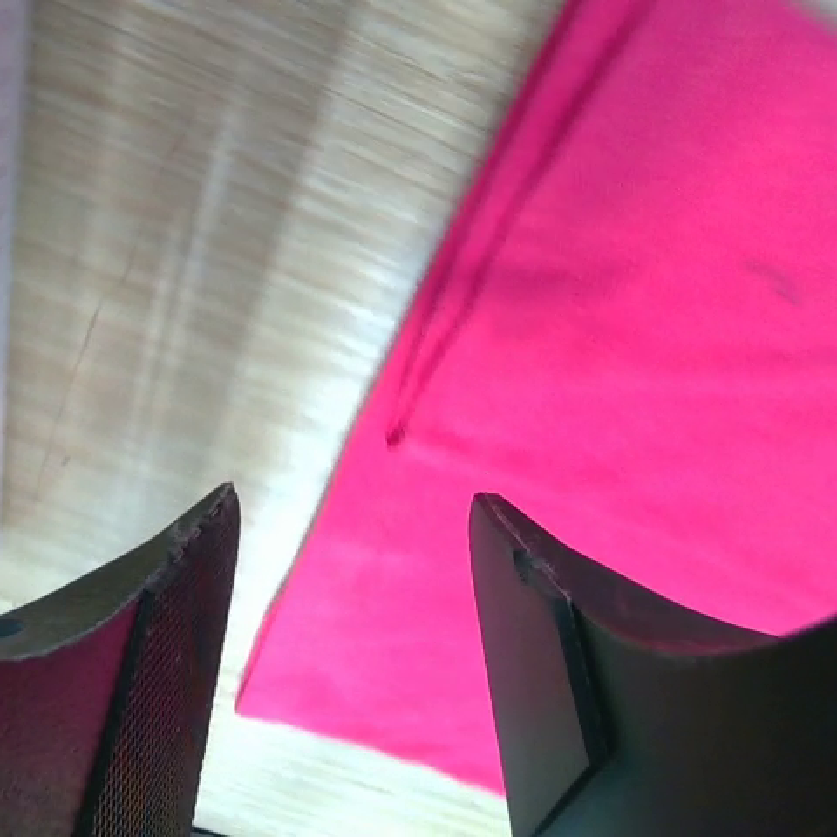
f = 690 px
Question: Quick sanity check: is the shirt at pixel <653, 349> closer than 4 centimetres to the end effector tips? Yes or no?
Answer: no

